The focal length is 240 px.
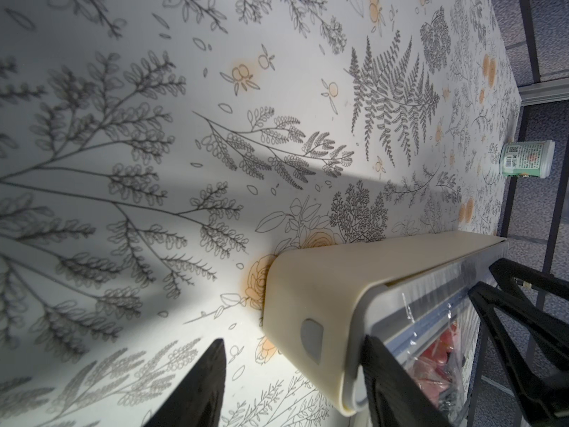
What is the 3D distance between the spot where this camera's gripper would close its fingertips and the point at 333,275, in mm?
32

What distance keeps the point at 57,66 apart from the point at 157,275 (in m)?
0.07

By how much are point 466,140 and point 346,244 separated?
0.28 meters

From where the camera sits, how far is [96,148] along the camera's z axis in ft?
0.27

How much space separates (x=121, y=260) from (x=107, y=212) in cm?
1.7

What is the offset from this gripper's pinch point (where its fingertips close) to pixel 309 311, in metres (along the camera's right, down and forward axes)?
(0.008, -0.010, 0.008)

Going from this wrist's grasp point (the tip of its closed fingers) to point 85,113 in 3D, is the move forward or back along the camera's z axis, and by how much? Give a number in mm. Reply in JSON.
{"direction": "back", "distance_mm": 17}

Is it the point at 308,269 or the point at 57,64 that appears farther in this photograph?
the point at 308,269

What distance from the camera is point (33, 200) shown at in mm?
74

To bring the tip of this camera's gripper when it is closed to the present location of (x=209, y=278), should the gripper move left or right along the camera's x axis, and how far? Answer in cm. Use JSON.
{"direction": "left", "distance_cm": 3.8}

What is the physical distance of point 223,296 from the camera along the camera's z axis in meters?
0.12

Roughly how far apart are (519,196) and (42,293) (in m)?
0.83

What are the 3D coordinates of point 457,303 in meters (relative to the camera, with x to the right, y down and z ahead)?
(0.124, 0.060, 0.167)

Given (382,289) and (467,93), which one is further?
(467,93)

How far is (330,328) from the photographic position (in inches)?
3.71

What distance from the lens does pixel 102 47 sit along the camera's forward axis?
3.11 inches

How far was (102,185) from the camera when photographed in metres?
0.08

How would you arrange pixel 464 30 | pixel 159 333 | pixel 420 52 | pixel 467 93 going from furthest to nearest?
1. pixel 467 93
2. pixel 464 30
3. pixel 420 52
4. pixel 159 333

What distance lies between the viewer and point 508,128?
0.49 m

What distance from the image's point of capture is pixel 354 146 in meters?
0.17

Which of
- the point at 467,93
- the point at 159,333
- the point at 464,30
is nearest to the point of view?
the point at 159,333

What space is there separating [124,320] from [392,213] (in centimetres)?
20.4

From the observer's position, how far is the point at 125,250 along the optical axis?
0.298ft

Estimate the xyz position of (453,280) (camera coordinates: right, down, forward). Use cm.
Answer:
(11.4, 4.2, 15.7)

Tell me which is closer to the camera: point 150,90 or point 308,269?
point 150,90

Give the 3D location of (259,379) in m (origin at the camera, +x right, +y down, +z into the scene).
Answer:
(-0.014, 0.090, 0.141)

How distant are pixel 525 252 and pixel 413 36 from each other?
637mm
